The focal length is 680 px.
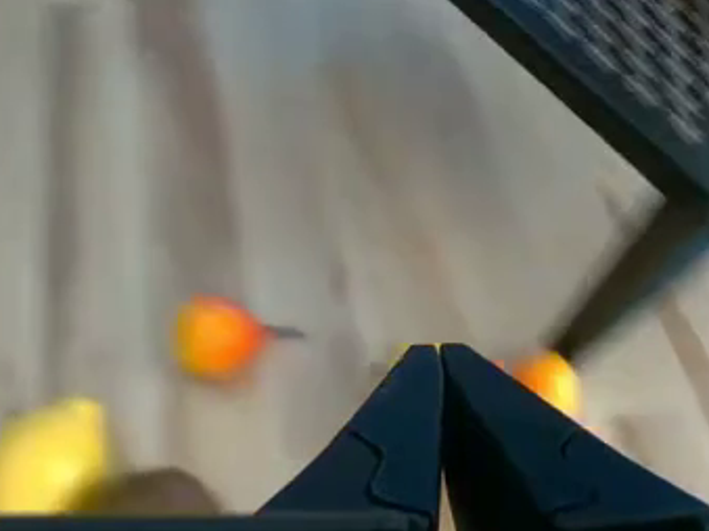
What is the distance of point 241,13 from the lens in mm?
390

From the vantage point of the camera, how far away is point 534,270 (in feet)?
1.024

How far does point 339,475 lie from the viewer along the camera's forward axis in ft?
0.211

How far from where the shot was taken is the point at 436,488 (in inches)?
2.50

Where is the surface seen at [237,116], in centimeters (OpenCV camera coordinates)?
(-6.0, -7.7, 35.1)

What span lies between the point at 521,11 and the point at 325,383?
0.530 feet

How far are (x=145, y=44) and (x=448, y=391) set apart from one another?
0.342 meters

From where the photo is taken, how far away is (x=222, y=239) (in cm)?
31.4

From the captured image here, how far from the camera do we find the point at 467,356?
0.329 ft

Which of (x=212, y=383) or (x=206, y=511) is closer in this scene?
(x=206, y=511)

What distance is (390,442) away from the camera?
71 mm

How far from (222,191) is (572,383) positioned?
0.181 meters

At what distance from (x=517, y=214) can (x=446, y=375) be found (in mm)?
248

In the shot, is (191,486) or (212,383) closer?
(191,486)

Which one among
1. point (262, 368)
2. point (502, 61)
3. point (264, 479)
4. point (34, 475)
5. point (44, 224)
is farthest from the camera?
point (502, 61)

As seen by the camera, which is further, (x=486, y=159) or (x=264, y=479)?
(x=486, y=159)

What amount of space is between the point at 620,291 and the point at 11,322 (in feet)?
0.792

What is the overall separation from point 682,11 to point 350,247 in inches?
6.59

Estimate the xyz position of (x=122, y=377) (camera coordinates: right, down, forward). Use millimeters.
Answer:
(-94, 45, 280)

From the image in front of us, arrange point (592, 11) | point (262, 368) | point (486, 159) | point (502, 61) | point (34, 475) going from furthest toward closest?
point (502, 61) > point (486, 159) > point (262, 368) > point (34, 475) > point (592, 11)

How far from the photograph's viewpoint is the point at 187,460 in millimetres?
264

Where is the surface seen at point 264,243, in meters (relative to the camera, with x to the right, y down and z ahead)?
(-0.041, -0.010, 0.314)

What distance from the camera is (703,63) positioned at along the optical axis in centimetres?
19.1
